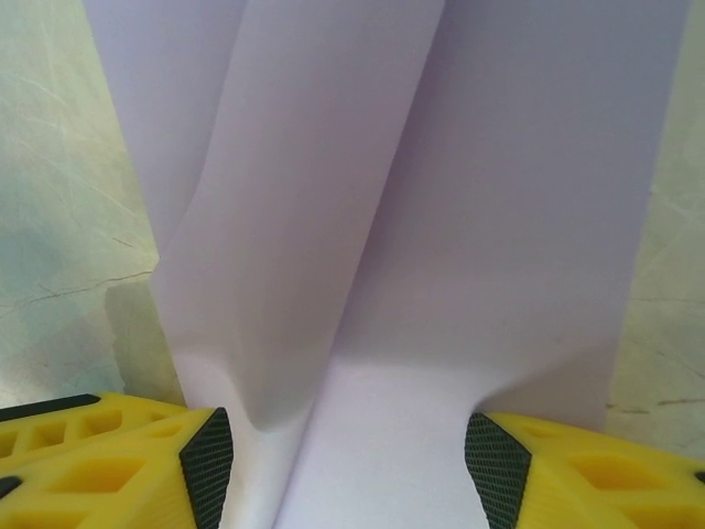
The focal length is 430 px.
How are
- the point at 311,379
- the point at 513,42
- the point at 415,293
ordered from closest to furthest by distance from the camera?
the point at 513,42, the point at 415,293, the point at 311,379

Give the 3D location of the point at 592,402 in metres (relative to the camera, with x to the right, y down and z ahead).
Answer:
(0.044, 0.025, 0.077)

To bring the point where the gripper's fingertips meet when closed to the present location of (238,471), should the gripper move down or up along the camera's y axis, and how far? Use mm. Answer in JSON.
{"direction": "down", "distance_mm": 26}

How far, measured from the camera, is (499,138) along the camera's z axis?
0.218ft

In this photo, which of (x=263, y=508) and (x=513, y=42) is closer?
(x=513, y=42)

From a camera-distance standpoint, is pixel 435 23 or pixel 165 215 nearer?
pixel 435 23

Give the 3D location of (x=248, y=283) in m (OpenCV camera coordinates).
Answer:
(-0.023, 0.004, 0.100)

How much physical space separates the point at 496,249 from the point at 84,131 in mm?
97

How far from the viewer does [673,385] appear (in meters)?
0.07

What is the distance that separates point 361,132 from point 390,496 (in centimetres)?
8.9

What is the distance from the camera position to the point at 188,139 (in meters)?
0.09

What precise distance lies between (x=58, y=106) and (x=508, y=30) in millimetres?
101

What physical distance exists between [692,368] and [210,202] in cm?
9.4

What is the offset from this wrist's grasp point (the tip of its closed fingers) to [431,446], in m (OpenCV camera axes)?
(0.017, 0.006, 0.005)

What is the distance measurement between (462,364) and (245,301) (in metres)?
0.05

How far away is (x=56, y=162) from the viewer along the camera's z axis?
0.11 m

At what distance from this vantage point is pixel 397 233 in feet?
0.26

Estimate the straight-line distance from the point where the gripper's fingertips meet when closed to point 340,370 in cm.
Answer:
1.3

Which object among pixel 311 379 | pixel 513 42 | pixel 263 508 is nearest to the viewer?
pixel 513 42

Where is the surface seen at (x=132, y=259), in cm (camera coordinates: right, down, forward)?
(-5.7, -0.2, 11.4)

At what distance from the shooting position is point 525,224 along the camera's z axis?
70 millimetres

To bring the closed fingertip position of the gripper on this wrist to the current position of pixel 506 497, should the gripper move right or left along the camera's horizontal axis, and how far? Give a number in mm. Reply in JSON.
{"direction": "right", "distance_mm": 27}

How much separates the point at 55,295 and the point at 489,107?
0.14 metres

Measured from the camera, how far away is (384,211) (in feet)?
0.26

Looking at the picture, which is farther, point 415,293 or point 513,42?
point 415,293

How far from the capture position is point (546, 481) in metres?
0.06

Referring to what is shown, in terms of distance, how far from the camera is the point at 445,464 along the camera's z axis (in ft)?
0.32
